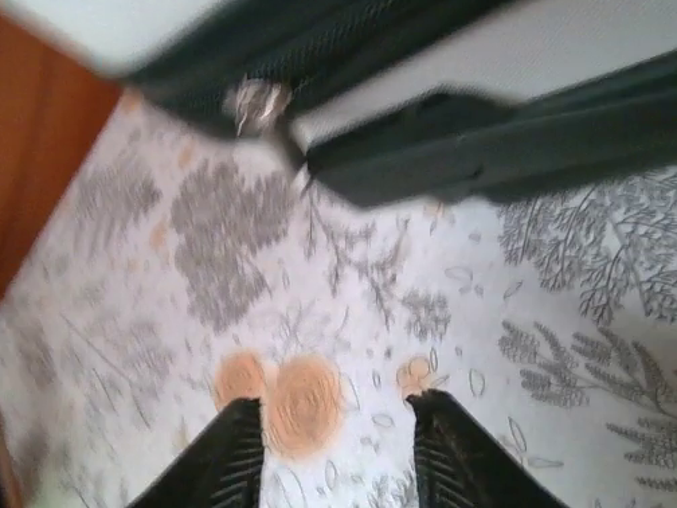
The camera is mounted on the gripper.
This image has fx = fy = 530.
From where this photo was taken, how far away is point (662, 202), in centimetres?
15.2 cm.
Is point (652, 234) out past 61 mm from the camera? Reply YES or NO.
YES.
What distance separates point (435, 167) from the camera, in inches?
4.8 in.
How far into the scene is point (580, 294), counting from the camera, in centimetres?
15.7 cm.
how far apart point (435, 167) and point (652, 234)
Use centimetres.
7.4 cm.
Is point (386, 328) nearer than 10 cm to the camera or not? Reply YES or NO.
NO.
